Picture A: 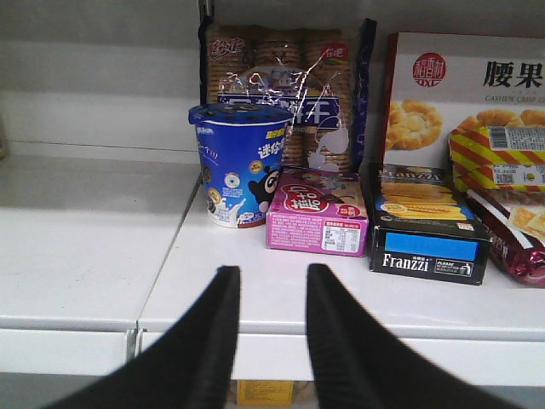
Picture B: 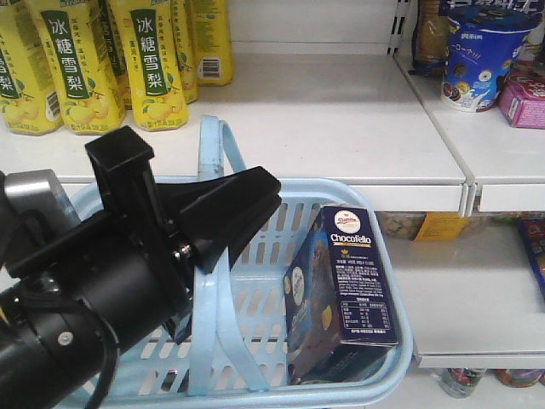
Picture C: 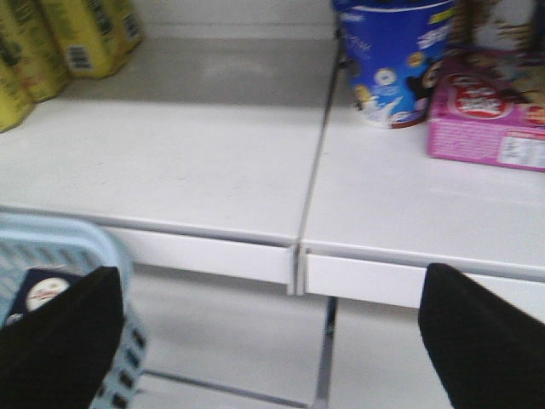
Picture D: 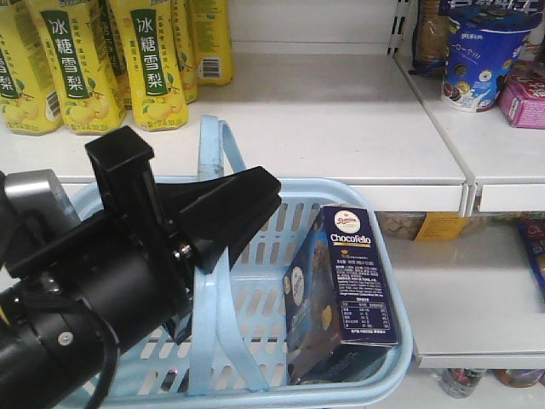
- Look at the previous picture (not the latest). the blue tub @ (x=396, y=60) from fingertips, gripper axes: right by 0.09m, then up by 0.05m, then forward by 0.23m
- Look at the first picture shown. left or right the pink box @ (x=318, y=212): right
